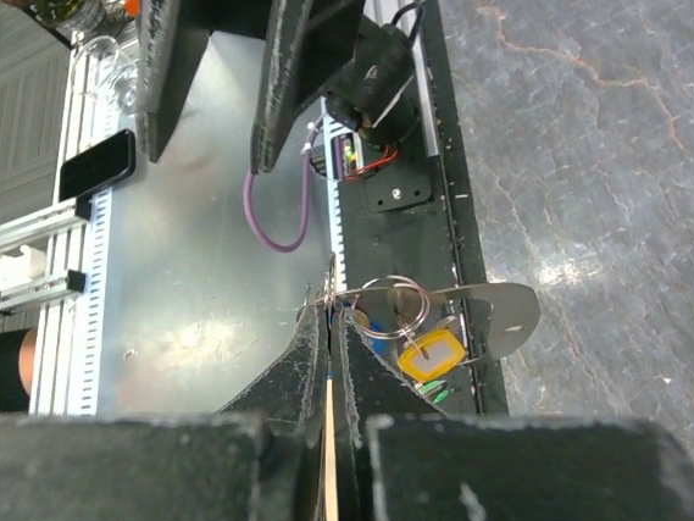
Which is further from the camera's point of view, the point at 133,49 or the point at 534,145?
the point at 133,49

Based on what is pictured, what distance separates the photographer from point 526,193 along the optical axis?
19.66 inches

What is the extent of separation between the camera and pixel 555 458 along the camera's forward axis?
33 millimetres

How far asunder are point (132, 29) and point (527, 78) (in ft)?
2.082

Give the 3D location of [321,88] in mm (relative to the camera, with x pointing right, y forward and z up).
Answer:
(-8, 158, 52)

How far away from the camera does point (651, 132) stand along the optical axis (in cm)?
46.8

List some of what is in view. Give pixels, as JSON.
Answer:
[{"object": "glossy yellow tag", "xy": [429, 355]}, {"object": "flat silver blue-headed key", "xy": [377, 326]}]

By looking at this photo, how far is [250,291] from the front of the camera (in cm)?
59.9

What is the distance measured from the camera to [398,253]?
1.750 feet

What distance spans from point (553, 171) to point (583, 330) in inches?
5.90

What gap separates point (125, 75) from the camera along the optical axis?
2.454 ft

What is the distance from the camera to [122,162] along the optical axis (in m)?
0.726

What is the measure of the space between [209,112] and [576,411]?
0.564 m

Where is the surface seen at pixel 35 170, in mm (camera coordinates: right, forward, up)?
(-1291, 2138, 375)

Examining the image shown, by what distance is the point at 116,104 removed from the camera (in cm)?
74.6

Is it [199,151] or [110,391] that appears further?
[199,151]

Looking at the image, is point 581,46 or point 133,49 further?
point 133,49

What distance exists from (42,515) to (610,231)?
0.498 metres
